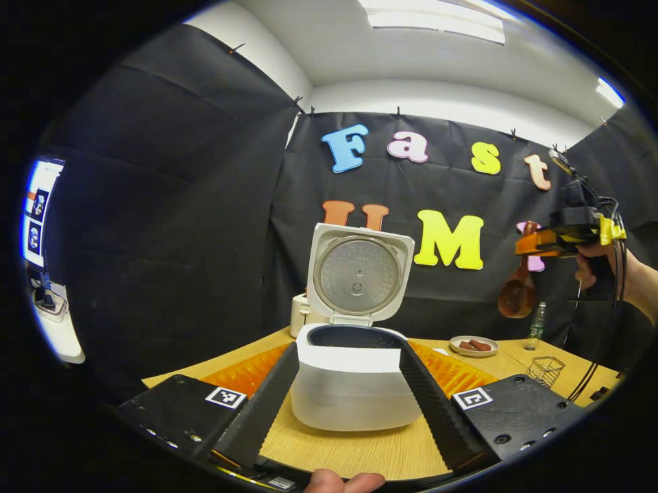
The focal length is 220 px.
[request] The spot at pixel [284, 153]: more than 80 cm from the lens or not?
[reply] Yes
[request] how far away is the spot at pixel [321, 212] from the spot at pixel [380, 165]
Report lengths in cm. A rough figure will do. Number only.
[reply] 40
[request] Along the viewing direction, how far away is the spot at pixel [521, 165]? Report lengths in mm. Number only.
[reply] 780
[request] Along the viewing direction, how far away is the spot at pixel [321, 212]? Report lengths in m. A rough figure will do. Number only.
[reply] 1.05
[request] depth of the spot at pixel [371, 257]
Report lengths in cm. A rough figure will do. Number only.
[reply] 45
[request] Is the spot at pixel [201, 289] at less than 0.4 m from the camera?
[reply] No
